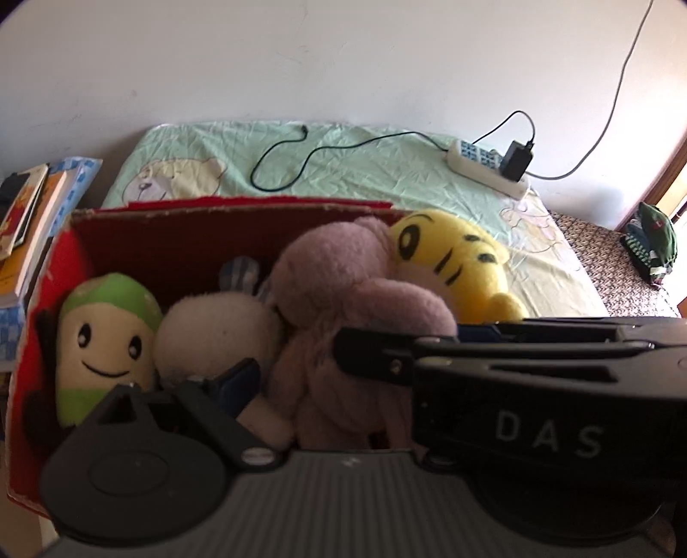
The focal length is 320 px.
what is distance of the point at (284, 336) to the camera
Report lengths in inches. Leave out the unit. 6.6
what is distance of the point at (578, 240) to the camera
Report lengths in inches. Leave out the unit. 30.5
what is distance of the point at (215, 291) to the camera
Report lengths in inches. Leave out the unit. 9.5
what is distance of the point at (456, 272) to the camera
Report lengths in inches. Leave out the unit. 6.1
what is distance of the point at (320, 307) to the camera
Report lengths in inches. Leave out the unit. 5.8
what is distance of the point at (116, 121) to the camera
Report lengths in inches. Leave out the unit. 16.3
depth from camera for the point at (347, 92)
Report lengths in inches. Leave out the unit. 20.0
